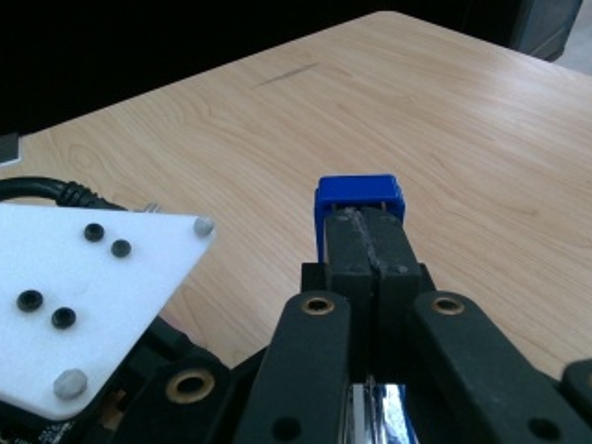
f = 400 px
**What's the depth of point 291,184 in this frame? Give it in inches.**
12.7 in

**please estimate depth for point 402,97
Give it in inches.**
16.1 in

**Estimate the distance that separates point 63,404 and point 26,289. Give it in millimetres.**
24 mm

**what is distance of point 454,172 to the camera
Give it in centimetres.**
31.9 cm

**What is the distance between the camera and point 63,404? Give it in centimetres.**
7.5 cm

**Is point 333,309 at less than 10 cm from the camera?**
yep

